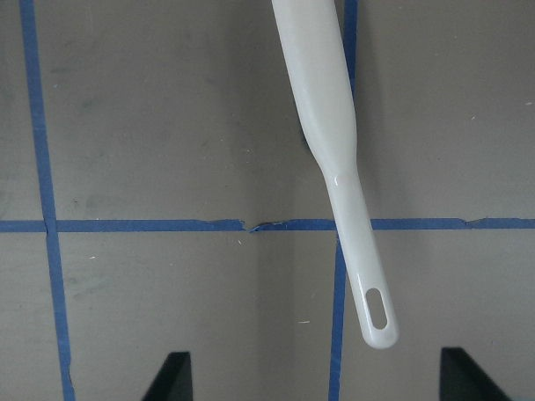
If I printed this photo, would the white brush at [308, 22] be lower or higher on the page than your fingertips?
higher
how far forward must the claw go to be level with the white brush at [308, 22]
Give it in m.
0.115 meters
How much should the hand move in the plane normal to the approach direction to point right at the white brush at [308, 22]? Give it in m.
right by 0.004 meters, then up by 0.169 meters
